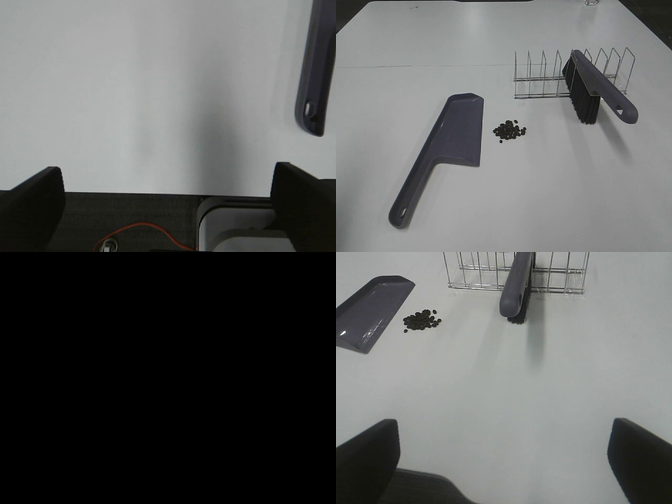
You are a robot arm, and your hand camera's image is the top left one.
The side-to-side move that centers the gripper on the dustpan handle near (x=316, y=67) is 7.7in right.
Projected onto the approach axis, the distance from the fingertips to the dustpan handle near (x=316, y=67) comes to 9.1in.
